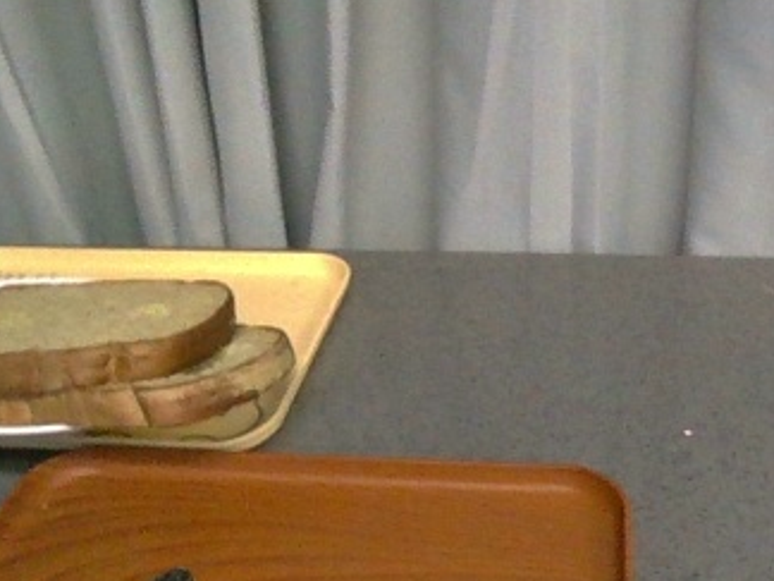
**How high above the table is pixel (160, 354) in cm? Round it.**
Its height is 7 centimetres.

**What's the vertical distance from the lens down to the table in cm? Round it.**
The camera is at 31 centimetres.

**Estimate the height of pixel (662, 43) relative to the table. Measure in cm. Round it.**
Its height is 15 centimetres.

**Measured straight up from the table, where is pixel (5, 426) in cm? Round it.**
Its height is 3 centimetres.

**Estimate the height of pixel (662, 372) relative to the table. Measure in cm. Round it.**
It's 0 centimetres up.

